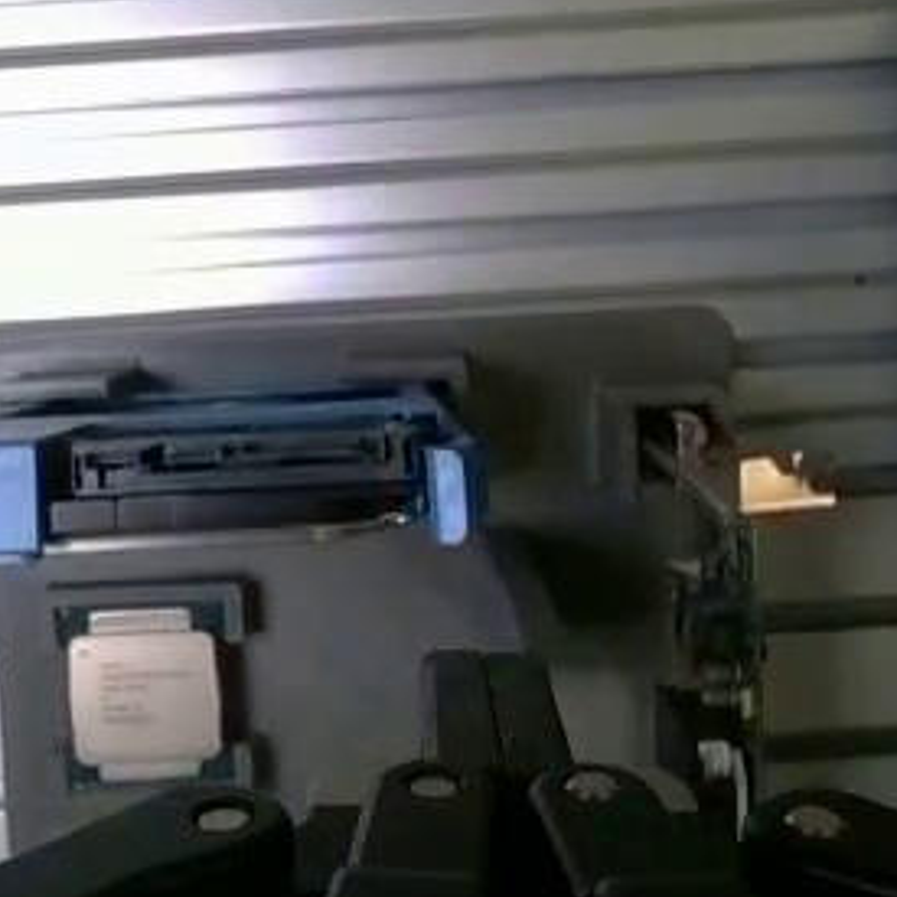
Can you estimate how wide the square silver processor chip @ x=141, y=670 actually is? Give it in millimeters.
42 millimeters
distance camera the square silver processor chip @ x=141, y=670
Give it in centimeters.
35.8 centimeters
